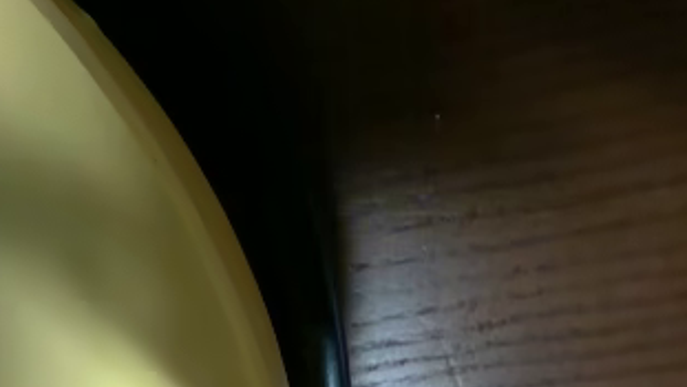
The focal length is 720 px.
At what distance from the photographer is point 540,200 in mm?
133

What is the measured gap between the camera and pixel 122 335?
0.127 metres

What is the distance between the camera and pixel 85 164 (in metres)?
0.120

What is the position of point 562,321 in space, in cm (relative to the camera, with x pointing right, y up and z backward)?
(4.1, -2.5, -13.8)

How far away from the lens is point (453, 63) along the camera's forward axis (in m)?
0.128

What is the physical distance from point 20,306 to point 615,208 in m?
0.111

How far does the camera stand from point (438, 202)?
13.3cm

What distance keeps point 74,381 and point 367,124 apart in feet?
0.242

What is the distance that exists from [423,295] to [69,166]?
0.069m

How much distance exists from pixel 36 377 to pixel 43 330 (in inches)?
0.41

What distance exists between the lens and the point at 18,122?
12.0cm

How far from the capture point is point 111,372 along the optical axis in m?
0.129

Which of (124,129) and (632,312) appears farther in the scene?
(632,312)

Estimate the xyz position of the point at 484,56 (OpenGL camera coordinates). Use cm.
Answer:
(2.4, 2.3, -12.7)

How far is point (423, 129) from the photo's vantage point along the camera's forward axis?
130mm

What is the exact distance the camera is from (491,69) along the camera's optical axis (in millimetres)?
128

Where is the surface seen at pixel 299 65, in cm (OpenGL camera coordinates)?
(-0.8, 2.2, -12.8)

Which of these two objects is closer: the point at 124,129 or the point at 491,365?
the point at 124,129

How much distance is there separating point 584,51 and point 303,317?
6.8 centimetres
